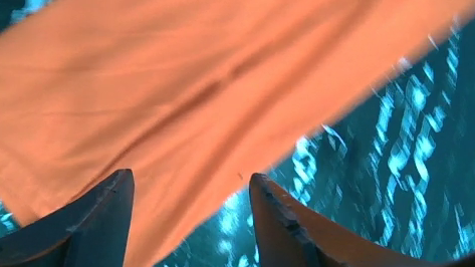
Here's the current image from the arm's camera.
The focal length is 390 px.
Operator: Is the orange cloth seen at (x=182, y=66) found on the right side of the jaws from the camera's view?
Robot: No
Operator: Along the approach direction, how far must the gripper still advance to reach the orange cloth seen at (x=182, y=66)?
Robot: Approx. 15.2 centimetres
